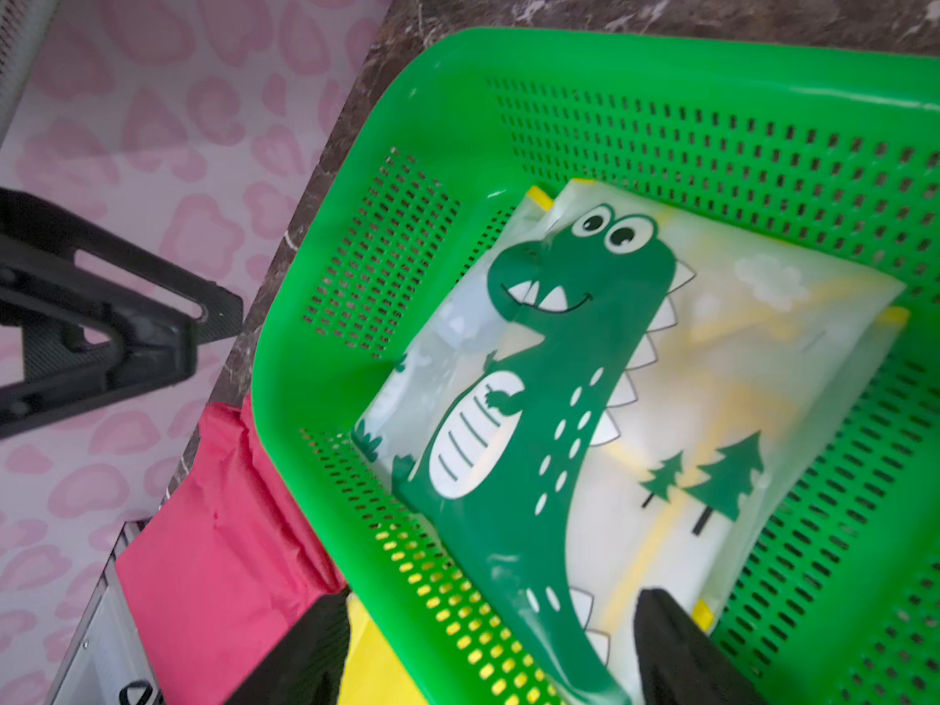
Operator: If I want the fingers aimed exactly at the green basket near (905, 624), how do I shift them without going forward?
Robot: right: 6.7in and down: 2.8in
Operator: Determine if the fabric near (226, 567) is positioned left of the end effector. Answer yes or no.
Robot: yes
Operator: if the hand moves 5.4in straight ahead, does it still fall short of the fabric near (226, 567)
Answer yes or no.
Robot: yes
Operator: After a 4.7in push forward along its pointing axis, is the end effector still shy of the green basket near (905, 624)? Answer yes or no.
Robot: no
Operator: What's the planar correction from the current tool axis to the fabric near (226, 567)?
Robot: left: 8.6in and down: 8.0in
